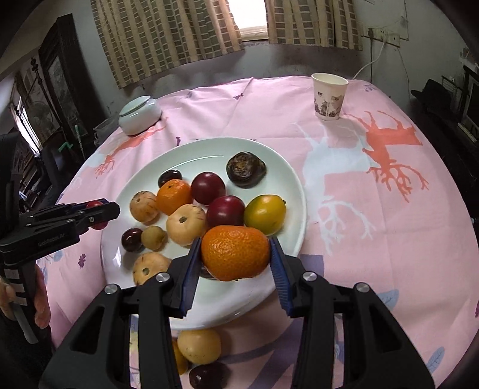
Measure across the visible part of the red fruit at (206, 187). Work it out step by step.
Physical span ≈ 3.8 cm
Opposite edges: (192, 196), (221, 179)
Apparent span = √((221 - 192)² + (196 - 179)²) = 34 px
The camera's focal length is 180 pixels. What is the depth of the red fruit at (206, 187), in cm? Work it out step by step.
Depth = focal length · physical span / apparent span = 180 · 3.8 / 34 = 20.1 cm
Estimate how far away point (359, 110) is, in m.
0.301
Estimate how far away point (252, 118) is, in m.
0.359
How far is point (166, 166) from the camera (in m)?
0.275
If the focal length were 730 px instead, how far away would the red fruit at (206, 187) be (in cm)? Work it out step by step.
Depth = focal length · physical span / apparent span = 730 · 3.8 / 34 = 81.6 cm
